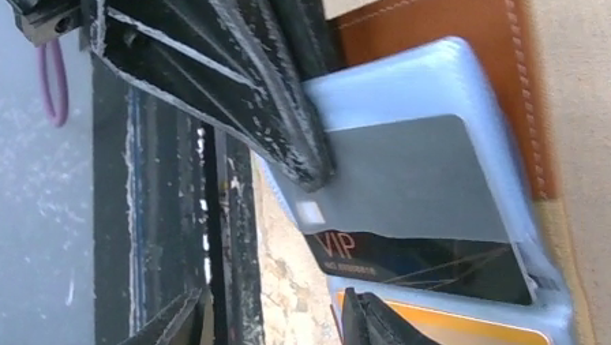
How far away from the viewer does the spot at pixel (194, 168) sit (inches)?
12.9 inches, roughly.

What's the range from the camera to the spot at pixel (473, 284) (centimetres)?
Roughly 15.4 centimetres.

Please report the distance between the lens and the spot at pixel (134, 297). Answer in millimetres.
Approximately 346 millimetres.

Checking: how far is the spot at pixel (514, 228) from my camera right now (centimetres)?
About 13.8 centimetres.

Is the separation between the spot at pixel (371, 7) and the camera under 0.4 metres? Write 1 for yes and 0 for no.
1

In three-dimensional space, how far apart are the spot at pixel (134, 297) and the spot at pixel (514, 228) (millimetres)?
roughly 264 millimetres

